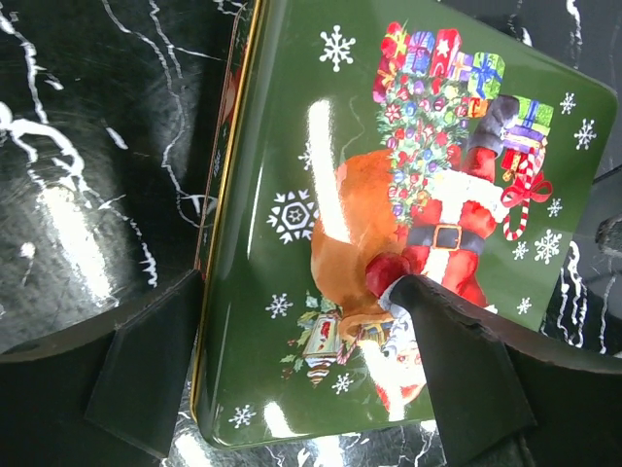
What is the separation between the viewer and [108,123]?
15.5cm

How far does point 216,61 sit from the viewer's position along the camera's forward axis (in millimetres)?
163

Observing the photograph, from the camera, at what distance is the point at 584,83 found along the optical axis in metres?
0.160

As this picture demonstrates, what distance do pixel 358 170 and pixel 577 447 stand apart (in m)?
0.093

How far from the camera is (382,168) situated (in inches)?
5.21

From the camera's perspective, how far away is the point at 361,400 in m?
0.155

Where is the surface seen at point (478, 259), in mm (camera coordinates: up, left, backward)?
(-10, -71, -162)

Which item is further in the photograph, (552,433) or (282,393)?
(282,393)

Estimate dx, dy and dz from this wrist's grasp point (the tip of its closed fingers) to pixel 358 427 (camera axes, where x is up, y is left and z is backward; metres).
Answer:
(-0.061, -0.021, -0.009)

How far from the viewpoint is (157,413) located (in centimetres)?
10.5

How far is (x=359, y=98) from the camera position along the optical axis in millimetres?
123

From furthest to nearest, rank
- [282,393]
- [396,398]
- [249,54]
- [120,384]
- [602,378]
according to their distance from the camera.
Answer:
[396,398] → [282,393] → [249,54] → [120,384] → [602,378]

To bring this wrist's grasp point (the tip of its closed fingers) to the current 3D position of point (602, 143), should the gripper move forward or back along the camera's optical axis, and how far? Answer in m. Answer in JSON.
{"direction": "forward", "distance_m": 0.025}

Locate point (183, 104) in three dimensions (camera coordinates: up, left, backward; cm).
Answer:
(5.7, 5.6, -16.3)

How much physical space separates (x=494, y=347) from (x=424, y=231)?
6.8 centimetres

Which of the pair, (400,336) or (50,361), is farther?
(400,336)

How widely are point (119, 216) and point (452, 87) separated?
0.477 feet

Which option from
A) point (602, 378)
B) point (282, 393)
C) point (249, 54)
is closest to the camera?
point (602, 378)

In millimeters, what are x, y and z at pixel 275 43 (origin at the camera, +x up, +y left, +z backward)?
(56, 11, -109)

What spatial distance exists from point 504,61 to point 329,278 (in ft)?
0.344

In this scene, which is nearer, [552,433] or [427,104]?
[552,433]

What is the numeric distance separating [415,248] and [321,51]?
7.8 centimetres

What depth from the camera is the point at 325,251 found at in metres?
0.132

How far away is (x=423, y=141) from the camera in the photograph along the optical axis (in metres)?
0.136

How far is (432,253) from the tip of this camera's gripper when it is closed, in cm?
5.2

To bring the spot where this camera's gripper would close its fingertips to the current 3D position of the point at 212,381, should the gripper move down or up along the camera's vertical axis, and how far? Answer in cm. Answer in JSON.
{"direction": "down", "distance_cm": 3.0}
